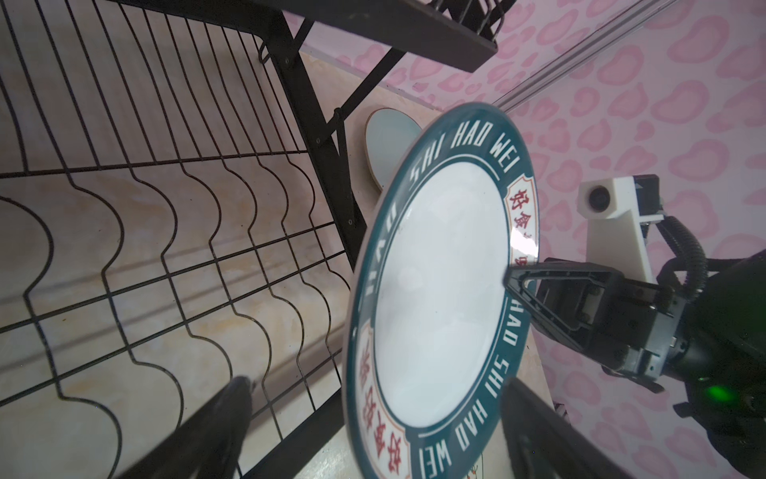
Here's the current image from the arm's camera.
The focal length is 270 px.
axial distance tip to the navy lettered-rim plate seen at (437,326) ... 6.3 centimetres
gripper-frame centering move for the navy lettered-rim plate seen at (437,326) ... right by 3.9 centimetres and down by 3.2 centimetres
